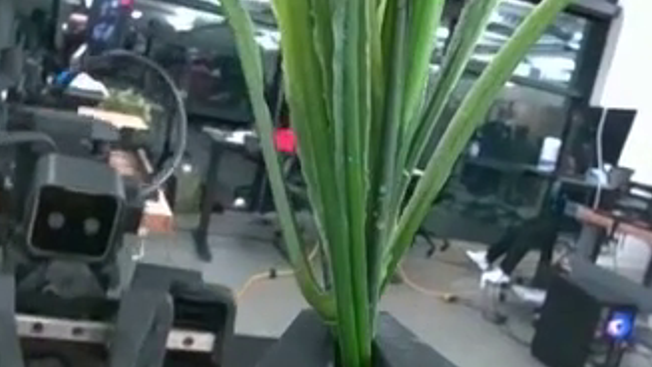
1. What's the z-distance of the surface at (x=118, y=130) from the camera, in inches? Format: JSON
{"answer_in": 15.6}
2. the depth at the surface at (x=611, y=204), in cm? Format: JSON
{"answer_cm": 364.1}
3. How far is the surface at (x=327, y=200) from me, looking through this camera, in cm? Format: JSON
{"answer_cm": 9.3}
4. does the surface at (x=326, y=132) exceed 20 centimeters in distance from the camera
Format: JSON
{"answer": false}
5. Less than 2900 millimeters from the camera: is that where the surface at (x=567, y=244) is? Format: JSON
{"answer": false}
